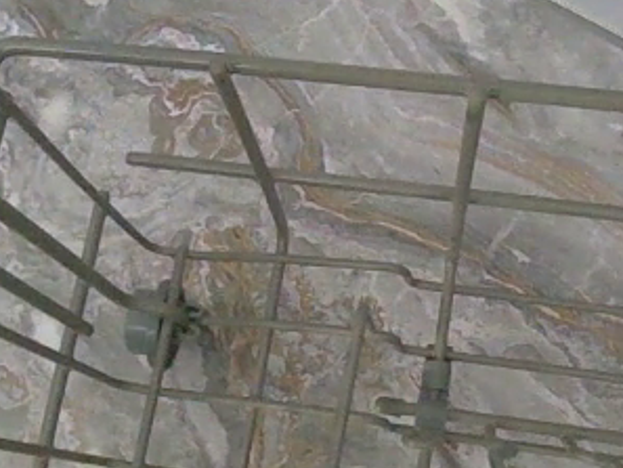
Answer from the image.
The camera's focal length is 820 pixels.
Give the depth of the point at (68, 416) relative to the camera. Tell me briefly.

It's about 34.4 centimeters away.

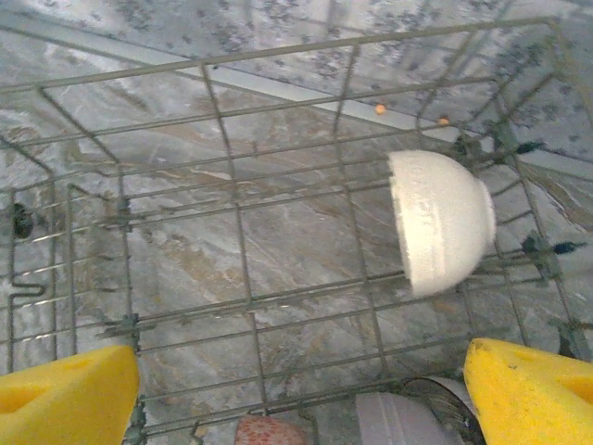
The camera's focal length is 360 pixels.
Give the depth of the point at (486, 141) relative to the camera. Tell me briefly.

It's about 39.7 centimeters away.

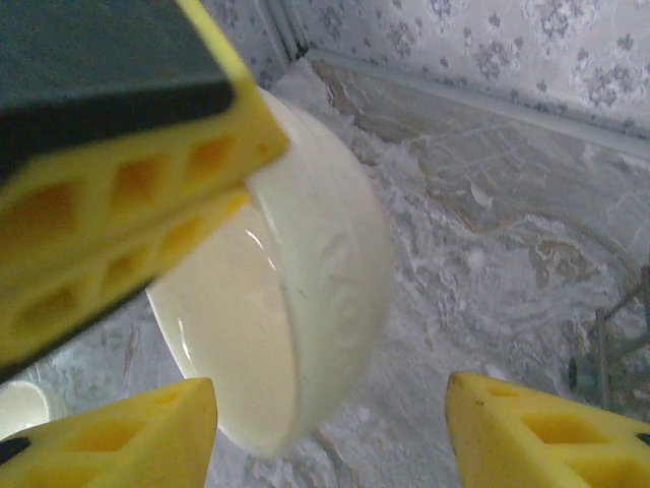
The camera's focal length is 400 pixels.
Give the depth of the point at (369, 221) relative to the camera. Tell me briefly.

It's about 10.0 centimeters away.

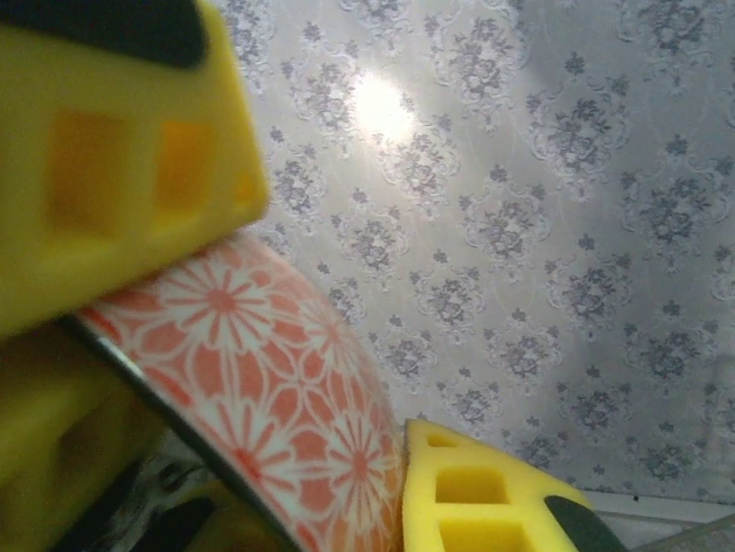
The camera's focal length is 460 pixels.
Give the depth of the point at (396, 183) relative to the camera. Tell me briefly.

It's about 37.3 centimeters away.

